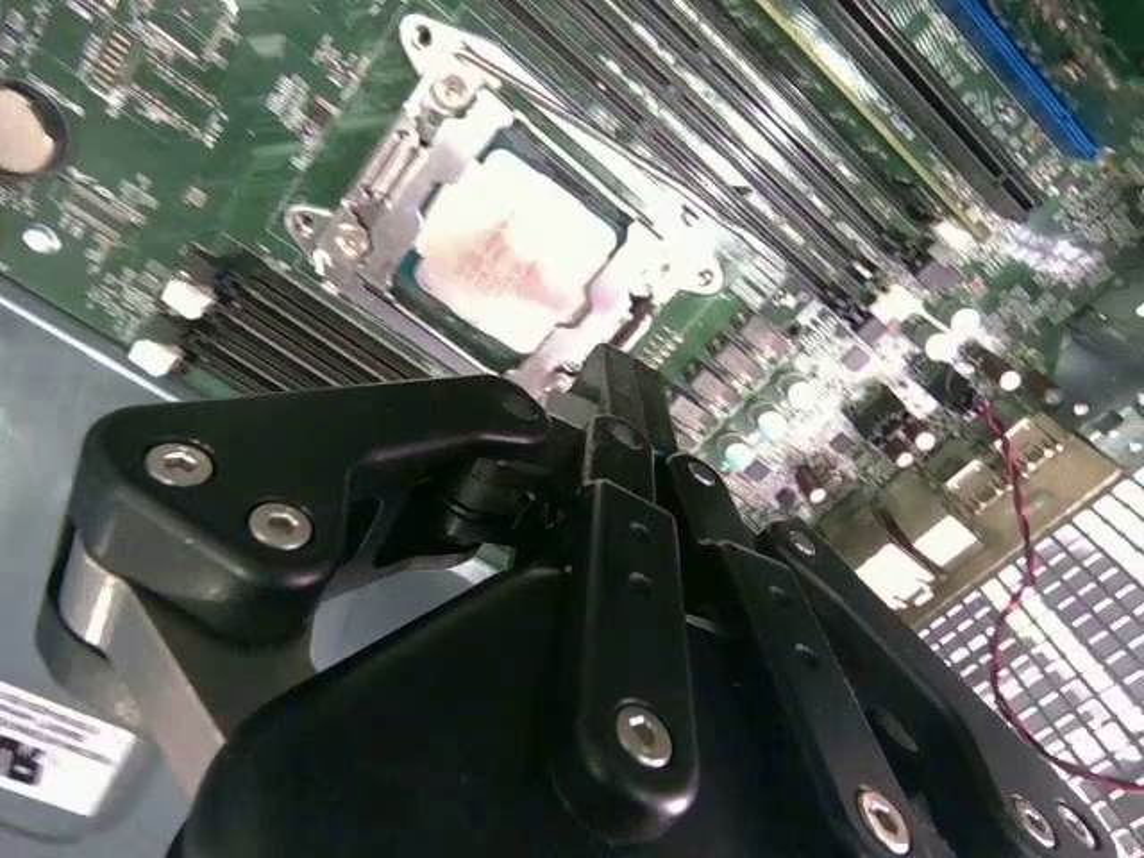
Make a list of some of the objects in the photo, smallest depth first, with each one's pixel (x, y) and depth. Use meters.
- green motherboard: [905, 204], 0.188 m
- red wire: [996, 662], 0.191 m

